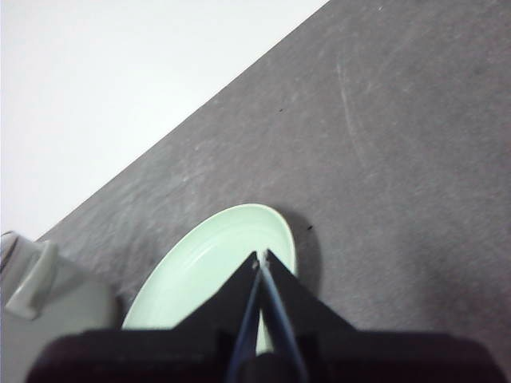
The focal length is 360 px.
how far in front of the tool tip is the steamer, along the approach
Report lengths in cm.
14
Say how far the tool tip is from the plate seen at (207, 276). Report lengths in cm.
23
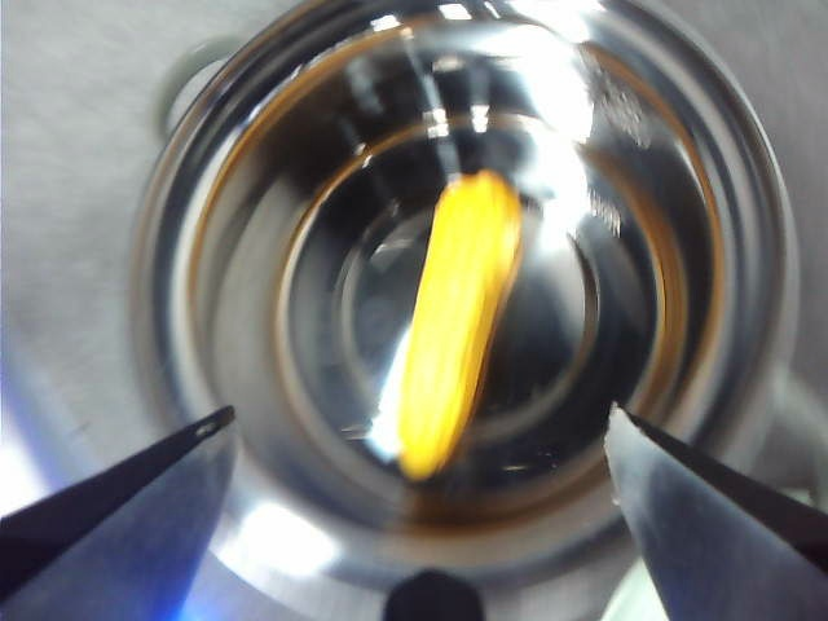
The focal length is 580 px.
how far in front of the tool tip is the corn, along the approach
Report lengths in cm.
11
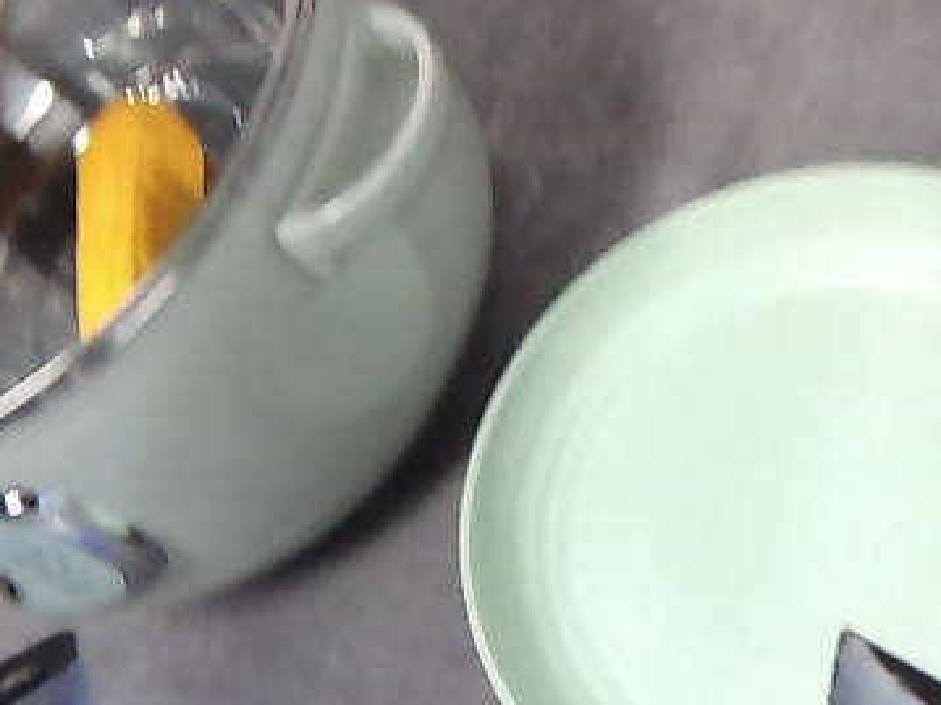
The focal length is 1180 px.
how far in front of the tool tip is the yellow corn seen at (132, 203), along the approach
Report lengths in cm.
29
